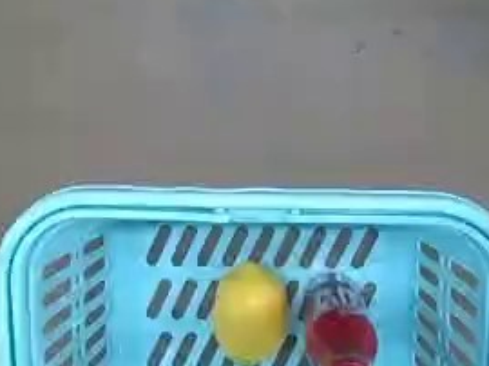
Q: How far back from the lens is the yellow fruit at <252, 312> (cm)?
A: 54.7 cm, roughly.
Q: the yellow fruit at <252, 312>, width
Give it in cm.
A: It's about 5.7 cm across.
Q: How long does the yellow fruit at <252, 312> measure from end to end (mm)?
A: Around 81 mm long.
